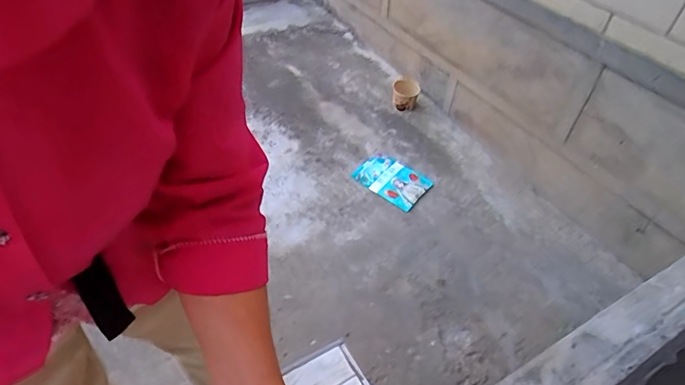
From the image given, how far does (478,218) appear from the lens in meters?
1.488

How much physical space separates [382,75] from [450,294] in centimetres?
110.5

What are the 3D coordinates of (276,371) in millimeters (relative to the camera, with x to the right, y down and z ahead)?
(-52, 139, 350)

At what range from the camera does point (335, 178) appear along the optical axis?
1585 mm

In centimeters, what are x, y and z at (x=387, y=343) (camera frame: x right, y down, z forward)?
(12.4, 41.5, 123.2)

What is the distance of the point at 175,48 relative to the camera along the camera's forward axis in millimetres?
234

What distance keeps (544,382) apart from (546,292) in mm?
845

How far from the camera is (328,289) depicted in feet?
4.428

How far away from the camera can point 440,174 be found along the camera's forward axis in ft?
5.347

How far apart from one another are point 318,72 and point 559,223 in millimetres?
1181

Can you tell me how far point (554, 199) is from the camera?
1.472 meters

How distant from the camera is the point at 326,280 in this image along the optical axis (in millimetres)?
1365

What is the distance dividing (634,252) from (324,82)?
4.268 feet

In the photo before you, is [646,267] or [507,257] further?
[507,257]

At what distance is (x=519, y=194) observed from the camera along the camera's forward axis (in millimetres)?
1583

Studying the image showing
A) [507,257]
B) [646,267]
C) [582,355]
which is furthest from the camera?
[507,257]

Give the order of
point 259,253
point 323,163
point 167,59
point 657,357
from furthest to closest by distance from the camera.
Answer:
point 323,163 → point 657,357 → point 259,253 → point 167,59

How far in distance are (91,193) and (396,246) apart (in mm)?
1190

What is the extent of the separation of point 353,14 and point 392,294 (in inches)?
55.86

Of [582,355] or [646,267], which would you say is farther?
[646,267]

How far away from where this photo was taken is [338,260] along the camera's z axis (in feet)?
4.493

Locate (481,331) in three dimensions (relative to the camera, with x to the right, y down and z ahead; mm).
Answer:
(389, 389, 1253)

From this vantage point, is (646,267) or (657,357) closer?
(657,357)
